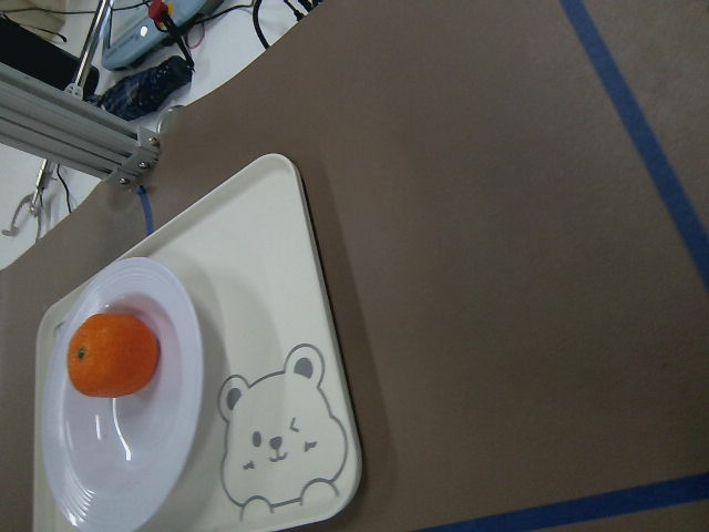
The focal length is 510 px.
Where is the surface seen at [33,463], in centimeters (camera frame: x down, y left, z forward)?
(20.8, 33.6, 53.1)

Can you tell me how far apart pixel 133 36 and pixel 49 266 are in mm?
386

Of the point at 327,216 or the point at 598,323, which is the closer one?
the point at 598,323

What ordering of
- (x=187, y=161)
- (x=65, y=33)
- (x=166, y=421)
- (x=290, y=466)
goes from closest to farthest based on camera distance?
(x=290, y=466)
(x=166, y=421)
(x=187, y=161)
(x=65, y=33)

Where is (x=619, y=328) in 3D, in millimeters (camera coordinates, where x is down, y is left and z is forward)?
(31, -129, 251)

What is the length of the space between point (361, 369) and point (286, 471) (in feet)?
0.292

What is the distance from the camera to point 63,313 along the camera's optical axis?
553 mm

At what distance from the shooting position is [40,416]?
53.7cm

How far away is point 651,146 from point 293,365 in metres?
0.256

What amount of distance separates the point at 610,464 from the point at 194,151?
417mm

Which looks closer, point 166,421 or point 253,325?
point 253,325

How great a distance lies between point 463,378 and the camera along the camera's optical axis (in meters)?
0.290

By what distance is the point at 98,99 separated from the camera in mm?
760

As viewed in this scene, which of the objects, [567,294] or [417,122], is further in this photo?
[417,122]

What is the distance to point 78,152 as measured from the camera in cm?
47.7

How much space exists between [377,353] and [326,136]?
17.1 centimetres

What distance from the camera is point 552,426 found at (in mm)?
259

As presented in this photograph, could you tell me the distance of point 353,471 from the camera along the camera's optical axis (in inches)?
12.24

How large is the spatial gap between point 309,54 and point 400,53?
9.2 centimetres

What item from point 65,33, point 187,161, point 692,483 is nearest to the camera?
point 692,483

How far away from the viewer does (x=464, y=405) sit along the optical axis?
0.287m

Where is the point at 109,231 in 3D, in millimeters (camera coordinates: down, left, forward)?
(-35, 261, 541)

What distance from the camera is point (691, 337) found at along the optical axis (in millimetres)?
233
